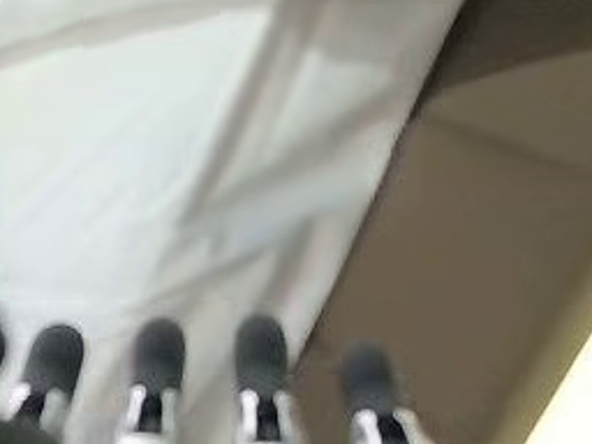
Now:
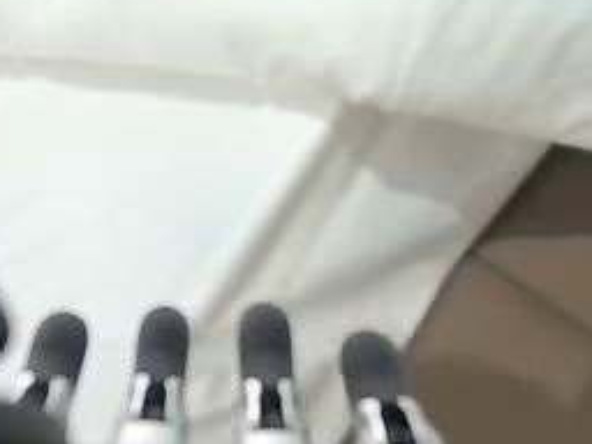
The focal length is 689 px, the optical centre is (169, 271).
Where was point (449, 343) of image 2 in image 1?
[407, 196]
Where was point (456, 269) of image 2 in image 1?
[406, 127]
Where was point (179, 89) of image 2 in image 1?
[159, 18]
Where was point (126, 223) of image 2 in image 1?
[134, 136]
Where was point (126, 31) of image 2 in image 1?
out of view
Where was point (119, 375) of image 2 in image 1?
[141, 253]
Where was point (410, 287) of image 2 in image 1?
[368, 145]
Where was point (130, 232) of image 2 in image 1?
[138, 142]
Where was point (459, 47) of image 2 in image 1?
out of view
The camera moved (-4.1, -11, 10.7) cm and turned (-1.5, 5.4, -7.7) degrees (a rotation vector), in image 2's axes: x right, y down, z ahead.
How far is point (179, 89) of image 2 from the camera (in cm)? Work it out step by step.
Same point in image 1: (159, 18)
Lens distortion: small
With the camera's turn undone = (159, 18) rotated by (1.5, -5.4, 7.7) degrees = (129, -7)
Shift in y = -7 - 89 = -96 px
Pixels from centre = -7 - 271 = -278 px
Depth = (focal length * move down - pixels from centre * move ahead) / shift = (689 * (-11) - (-278) * 10.7) / (-96) = (-7579 - (-2974.6)) / (-96) = -4604.4 / (-96) = 48.0 cm
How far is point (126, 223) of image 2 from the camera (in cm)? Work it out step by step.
Same point in image 1: (134, 136)
Lens distortion: small
With the camera's turn undone = (134, 136) rotated by (1.5, -5.4, 7.7) degrees = (88, 108)
Shift in y = 108 - 223 = -115 px
Pixels from centre = 108 - 271 = -163 px
Depth = (focal length * move down - pixels from centre * move ahead) / shift = (689 * (-11) - (-163) * 10.7) / (-115) = (-7579 - (-1744.1)) / (-115) = -5834.9 / (-115) = 50.7 cm
